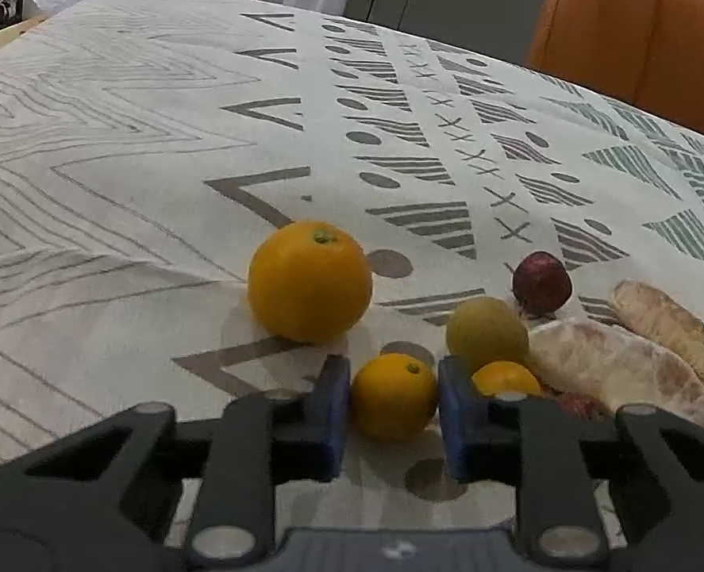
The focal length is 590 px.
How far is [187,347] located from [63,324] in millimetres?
38

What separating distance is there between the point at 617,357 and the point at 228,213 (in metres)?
0.15

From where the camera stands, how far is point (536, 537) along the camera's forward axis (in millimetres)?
63

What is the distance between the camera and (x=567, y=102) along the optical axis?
447 millimetres

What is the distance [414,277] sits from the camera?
0.23 meters

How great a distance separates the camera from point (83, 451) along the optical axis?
0.09 meters

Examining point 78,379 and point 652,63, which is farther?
point 652,63

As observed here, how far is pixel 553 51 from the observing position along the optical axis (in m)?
0.64

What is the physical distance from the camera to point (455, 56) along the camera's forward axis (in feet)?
1.51

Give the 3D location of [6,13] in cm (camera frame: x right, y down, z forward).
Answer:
(-103.2, -75.8, 137.6)

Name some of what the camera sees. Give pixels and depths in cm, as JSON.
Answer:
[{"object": "patterned tablecloth", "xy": [45, 208], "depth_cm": 19.1}]

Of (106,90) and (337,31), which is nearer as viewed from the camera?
(106,90)

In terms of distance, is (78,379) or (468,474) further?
(78,379)

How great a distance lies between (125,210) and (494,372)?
13.8 cm

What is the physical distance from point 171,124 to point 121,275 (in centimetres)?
10.4

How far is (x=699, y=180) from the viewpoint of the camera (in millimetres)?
396

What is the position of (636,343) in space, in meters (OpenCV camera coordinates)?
(0.103, 0.023, 0.199)

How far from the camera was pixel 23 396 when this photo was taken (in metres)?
0.14
